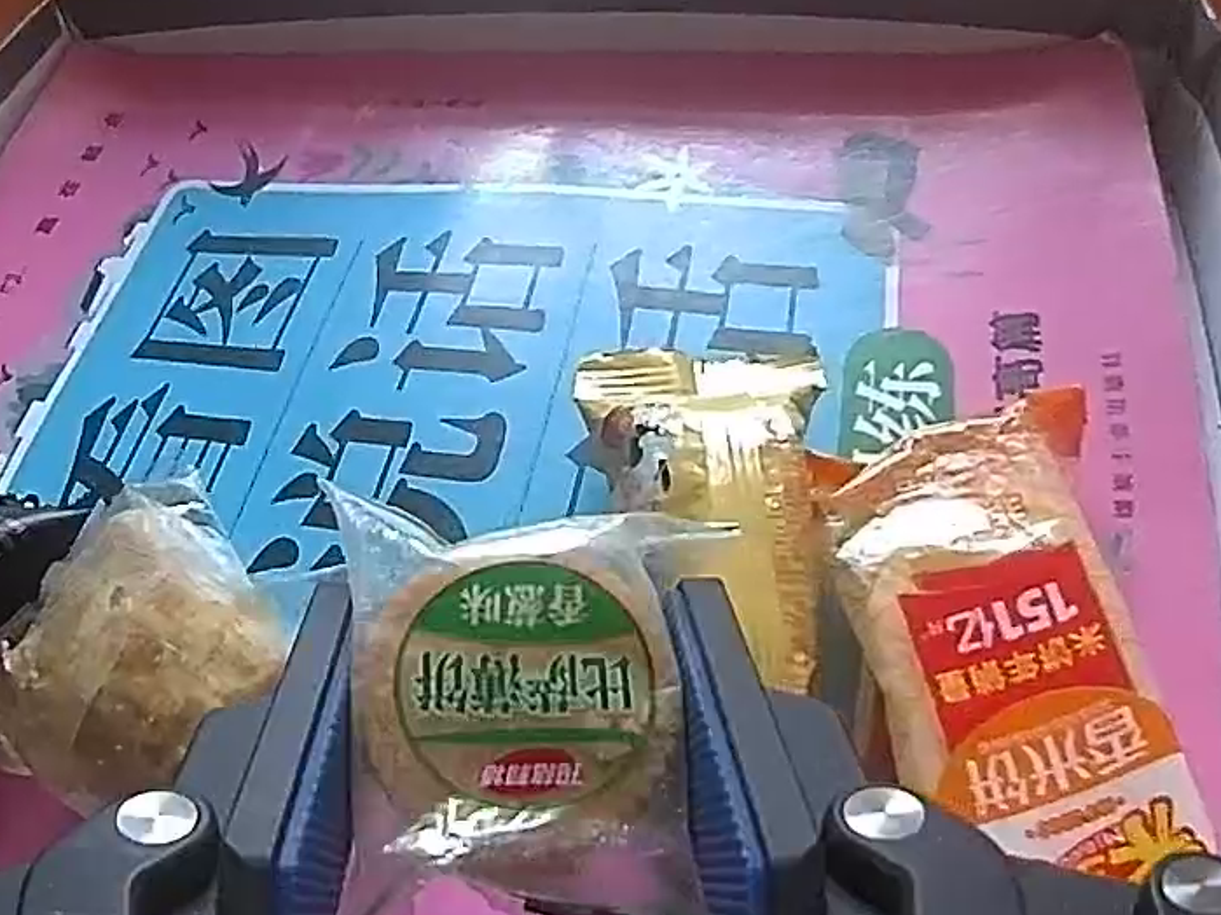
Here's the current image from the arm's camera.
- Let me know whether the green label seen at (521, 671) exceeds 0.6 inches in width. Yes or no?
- Yes
